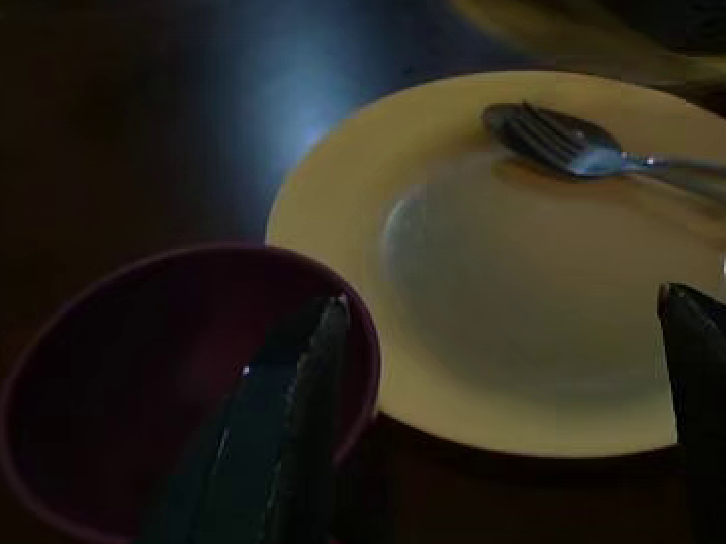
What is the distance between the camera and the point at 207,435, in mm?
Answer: I'd say 81mm.
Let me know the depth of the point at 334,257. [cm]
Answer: Looks like 32.1cm.
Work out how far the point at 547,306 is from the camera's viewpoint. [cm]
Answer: Roughly 30.4cm.
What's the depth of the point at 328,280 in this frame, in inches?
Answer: It's roughly 9.3in from the lens.
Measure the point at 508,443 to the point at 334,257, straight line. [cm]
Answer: About 10.5cm, straight-line.
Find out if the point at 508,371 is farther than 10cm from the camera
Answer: Yep
